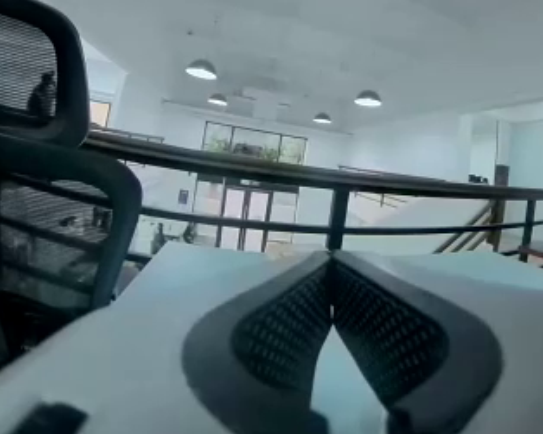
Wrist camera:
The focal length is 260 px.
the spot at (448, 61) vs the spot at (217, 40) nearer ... the spot at (448, 61)
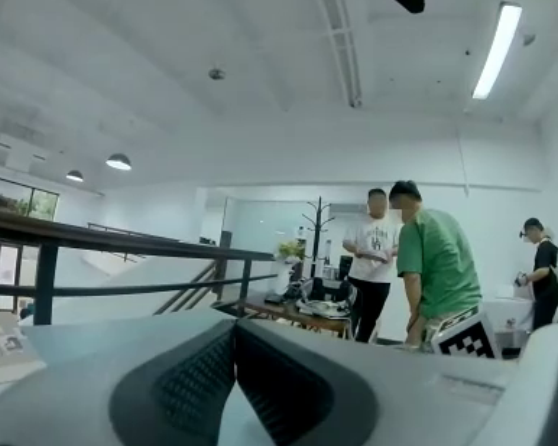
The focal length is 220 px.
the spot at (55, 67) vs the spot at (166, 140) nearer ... the spot at (55, 67)
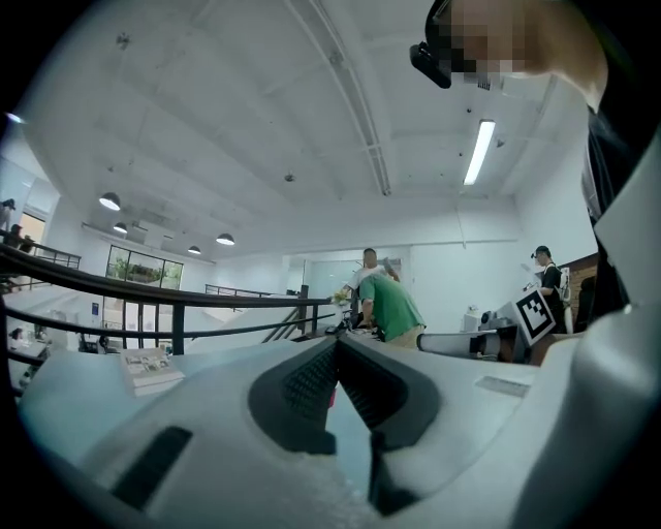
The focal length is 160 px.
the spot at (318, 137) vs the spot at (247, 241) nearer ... the spot at (318, 137)
